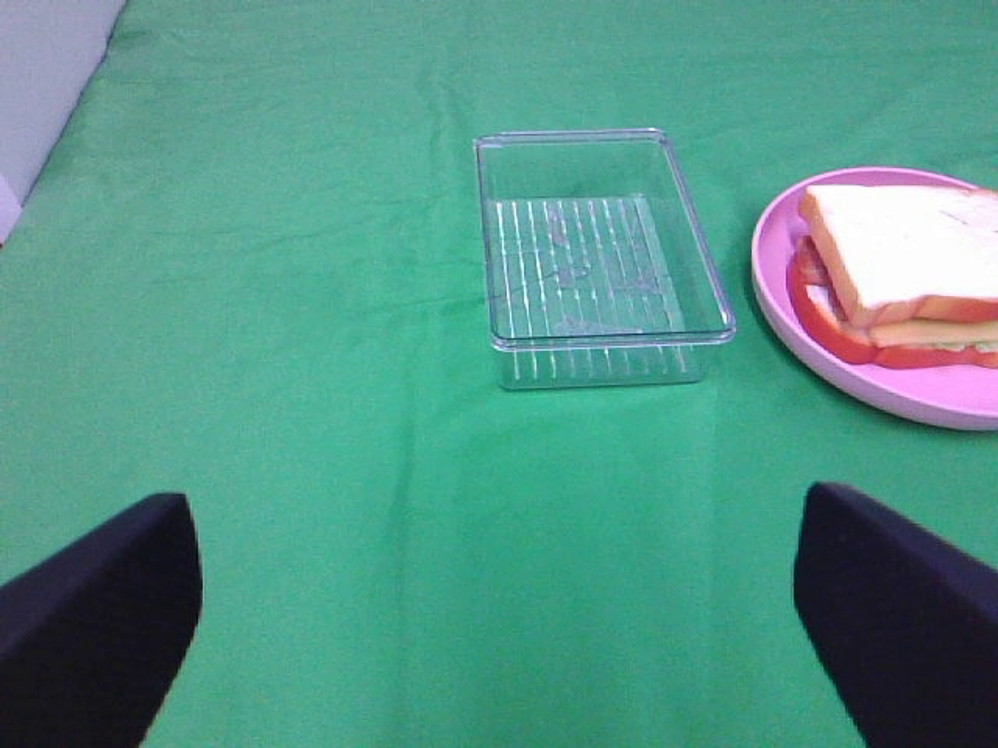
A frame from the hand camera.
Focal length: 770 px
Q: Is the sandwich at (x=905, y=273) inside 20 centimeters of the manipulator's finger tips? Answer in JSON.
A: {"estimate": false}
